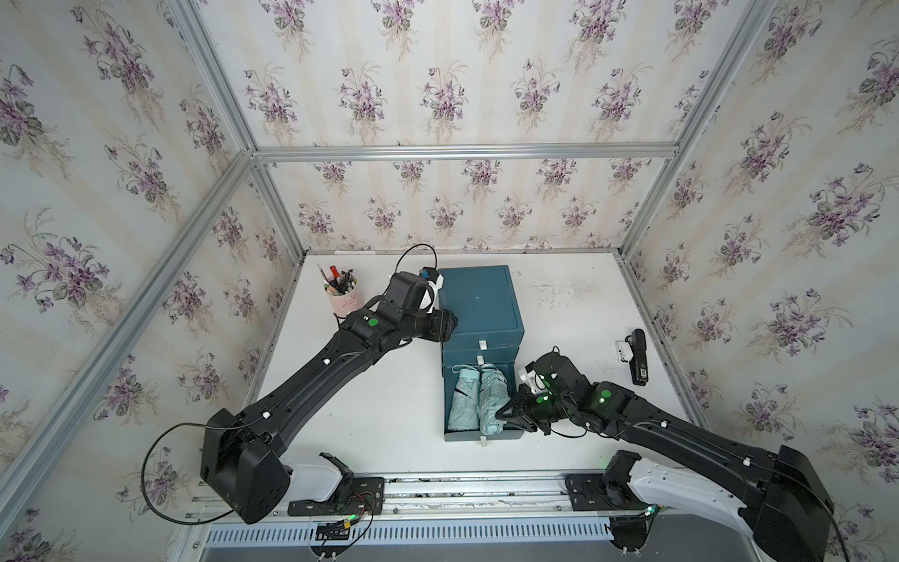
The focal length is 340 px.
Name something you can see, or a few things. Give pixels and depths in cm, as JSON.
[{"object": "aluminium front rail", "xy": [525, 496], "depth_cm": 76.3}, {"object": "black stapler device", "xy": [639, 366], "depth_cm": 91.4}]
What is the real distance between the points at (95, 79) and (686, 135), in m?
1.274
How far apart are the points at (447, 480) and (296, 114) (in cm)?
98.6
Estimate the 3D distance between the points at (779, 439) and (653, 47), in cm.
92.3
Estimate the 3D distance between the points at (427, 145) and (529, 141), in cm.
29.3
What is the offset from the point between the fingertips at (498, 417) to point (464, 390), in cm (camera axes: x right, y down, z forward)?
-7.1, -2.6, 10.4
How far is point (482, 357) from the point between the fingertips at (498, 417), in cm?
14.1
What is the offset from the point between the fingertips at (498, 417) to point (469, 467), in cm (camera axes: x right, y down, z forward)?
-6.3, 12.6, 2.5
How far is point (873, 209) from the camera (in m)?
0.581
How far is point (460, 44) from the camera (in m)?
0.801
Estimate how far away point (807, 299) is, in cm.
68.1
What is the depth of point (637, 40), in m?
0.798
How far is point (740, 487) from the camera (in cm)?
43.9
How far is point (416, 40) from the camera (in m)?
0.792
